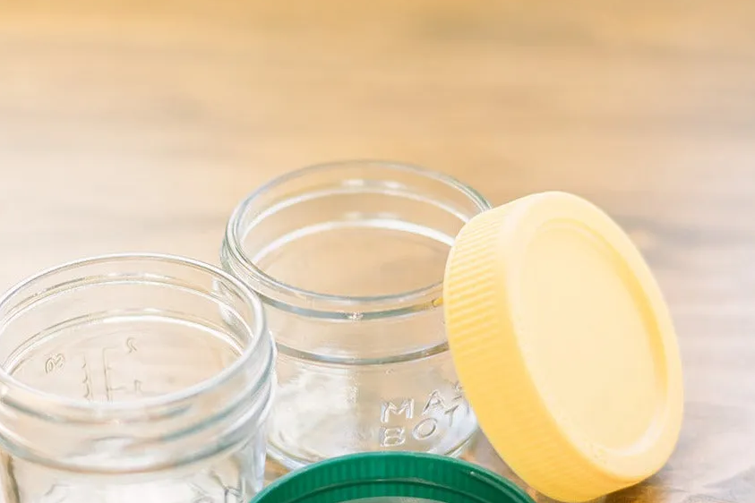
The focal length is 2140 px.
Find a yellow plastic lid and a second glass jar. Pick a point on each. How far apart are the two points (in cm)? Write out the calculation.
Yellow plastic lid: at (564, 345), depth ≈ 48.9 cm
Second glass jar: at (356, 307), depth ≈ 50.4 cm
Offset in the image plane ≈ 4.8 cm
Depth offset = 50.4 − 48.9 = 1.5 cm
Total distance = √(offset in the image plane² + depth offset²) = √(4.8² + 1.5²) = 5.0 cm
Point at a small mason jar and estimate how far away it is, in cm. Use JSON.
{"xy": [125, 420], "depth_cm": 46.1}
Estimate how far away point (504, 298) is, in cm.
47.0
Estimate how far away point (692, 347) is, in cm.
55.8
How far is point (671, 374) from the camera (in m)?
0.52
